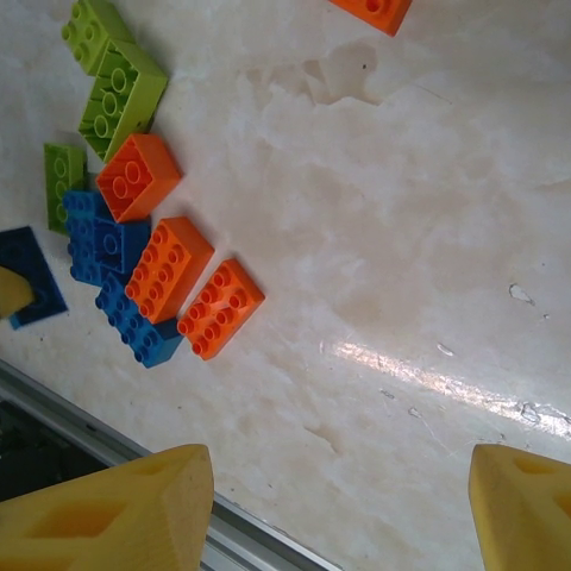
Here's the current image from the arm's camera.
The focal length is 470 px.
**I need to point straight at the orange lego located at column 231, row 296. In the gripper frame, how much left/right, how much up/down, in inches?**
2.4 inches to the left, 1.8 inches down

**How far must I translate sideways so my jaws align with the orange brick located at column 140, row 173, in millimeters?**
114 millimeters to the left

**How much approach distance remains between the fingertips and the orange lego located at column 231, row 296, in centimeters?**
17.0 centimeters

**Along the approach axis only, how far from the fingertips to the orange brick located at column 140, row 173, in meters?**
0.205 meters

